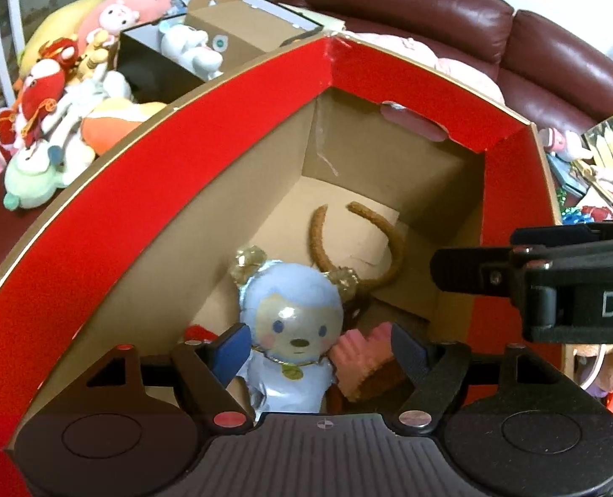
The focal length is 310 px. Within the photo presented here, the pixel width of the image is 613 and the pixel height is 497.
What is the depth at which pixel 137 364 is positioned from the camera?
80mm

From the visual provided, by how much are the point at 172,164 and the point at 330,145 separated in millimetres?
278

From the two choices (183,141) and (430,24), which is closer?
(183,141)

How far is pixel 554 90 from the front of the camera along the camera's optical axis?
2.503 ft

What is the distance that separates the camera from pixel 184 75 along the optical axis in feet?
1.719

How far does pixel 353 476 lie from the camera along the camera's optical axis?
4.4 cm

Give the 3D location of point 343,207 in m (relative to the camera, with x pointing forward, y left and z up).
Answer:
(0.468, -0.055, 0.061)

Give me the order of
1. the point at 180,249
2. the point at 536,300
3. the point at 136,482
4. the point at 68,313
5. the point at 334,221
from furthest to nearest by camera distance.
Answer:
1. the point at 334,221
2. the point at 180,249
3. the point at 68,313
4. the point at 536,300
5. the point at 136,482

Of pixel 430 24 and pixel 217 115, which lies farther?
pixel 430 24

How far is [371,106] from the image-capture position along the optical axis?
0.362m

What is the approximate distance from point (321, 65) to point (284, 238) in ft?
0.757

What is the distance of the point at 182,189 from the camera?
0.218m

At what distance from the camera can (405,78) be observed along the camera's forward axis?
0.308 metres

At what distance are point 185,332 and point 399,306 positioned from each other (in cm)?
26.3

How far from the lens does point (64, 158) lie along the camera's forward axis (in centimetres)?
47.7

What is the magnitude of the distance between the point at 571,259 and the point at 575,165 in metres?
1.069

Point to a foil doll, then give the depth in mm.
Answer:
(293, 333), 276 mm

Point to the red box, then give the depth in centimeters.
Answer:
(141, 202), 18.5 centimeters

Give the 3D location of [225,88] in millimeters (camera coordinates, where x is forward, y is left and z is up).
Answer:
(215, 63, 123)
